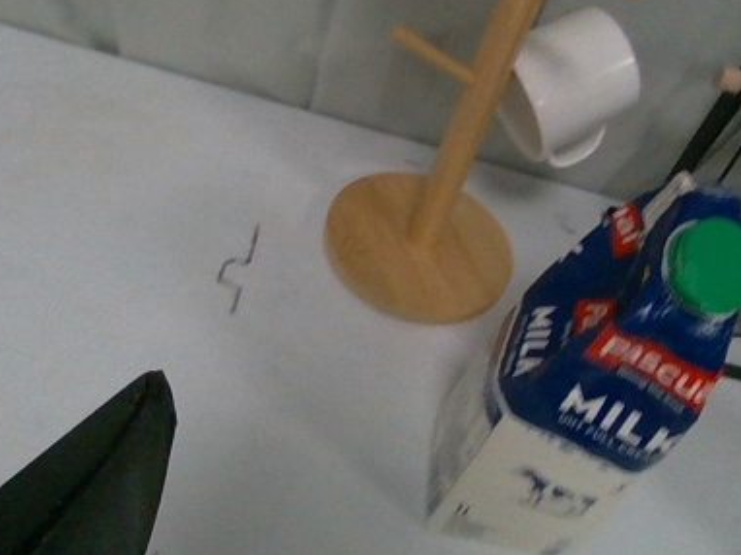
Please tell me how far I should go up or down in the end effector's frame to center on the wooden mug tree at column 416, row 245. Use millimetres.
Down: 195 mm
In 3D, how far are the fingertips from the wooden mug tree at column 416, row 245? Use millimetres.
396 mm
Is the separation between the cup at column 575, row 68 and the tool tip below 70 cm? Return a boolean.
True
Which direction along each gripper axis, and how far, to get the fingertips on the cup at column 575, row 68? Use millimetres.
Right: 83 mm / down: 70 mm / forward: 324 mm
